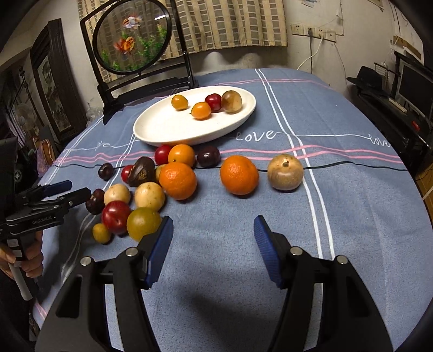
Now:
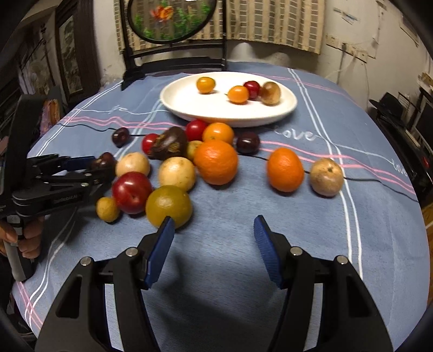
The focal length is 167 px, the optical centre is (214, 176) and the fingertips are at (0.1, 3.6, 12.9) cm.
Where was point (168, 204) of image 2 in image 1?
[141, 222]
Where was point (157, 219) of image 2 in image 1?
[136, 235]
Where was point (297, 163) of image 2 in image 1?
[247, 167]
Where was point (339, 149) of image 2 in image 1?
[302, 140]
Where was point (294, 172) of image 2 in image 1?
[243, 176]
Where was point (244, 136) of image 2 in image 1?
[204, 151]
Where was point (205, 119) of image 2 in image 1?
[168, 143]
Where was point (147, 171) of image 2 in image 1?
[128, 198]
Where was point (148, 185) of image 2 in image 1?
[128, 209]
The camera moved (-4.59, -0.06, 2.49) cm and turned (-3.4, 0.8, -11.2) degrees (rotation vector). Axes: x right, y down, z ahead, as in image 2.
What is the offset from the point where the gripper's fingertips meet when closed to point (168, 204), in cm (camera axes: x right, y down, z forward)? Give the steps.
Match in image 1: (141, 222)
Lens distortion: too large to triangulate
Depth by eye ≈ 12.3 cm
Right of the camera = (x − centre x) × depth ÷ focal length = (168 − 214) × 12.3 ÷ 167 = -3.4 cm
Down from the camera = (y − centre y) × depth ÷ focal length = (204 − 176) × 12.3 ÷ 167 = 2.1 cm
Offset = (right, down, depth) − fingertips = (-3.4, 2.1, 12.3) − (0.1, 3.6, 12.9) = (-3.5, -1.5, -0.6) cm
If I closed now, would that point be between the fingertips? maybe
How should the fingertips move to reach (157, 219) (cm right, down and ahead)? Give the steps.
Match in image 1: (136, 235)
Lens distortion: too large to triangulate
Depth by eye ≈ 12.5 cm
Right of the camera ≈ -4.5 cm
Down from the camera ≈ 3.4 cm
Offset = (right, down, depth) − fingertips = (-4.5, 3.4, 12.5) − (0.1, 3.6, 12.9) = (-4.6, -0.2, -0.4) cm
If I closed now, would that point be between the fingertips? maybe
